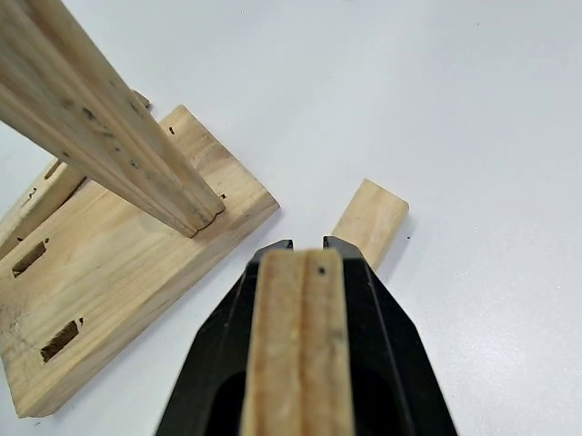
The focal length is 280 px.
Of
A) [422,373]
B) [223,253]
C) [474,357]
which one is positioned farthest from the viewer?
[223,253]

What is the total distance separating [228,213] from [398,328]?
0.385 feet

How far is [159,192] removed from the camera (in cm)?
12.8

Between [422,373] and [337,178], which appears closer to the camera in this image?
[422,373]

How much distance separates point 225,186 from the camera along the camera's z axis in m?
0.167

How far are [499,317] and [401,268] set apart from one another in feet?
0.149

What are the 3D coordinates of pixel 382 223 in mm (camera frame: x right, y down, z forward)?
(41, -4, 142)

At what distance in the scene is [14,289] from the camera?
0.609ft

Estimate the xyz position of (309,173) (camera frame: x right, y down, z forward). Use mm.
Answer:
(5, -37, 176)

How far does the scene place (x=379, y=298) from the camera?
0.251 feet

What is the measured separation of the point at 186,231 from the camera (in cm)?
15.4

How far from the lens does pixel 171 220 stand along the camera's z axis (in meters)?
0.145

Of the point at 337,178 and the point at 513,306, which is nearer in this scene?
the point at 513,306

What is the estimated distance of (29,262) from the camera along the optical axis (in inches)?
7.69

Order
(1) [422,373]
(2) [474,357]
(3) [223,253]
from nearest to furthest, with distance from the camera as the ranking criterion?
1. (1) [422,373]
2. (2) [474,357]
3. (3) [223,253]

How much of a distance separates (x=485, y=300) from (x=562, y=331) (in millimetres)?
30

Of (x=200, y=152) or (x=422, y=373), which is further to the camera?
(x=200, y=152)

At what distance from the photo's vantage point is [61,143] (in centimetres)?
9.3

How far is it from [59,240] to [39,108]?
0.149 metres

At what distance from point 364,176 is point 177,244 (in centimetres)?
11.7

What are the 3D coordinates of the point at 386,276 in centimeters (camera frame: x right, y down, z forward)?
(4.4, 2.4, 14.4)

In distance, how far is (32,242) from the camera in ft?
0.655

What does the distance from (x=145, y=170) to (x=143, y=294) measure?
7.5 centimetres
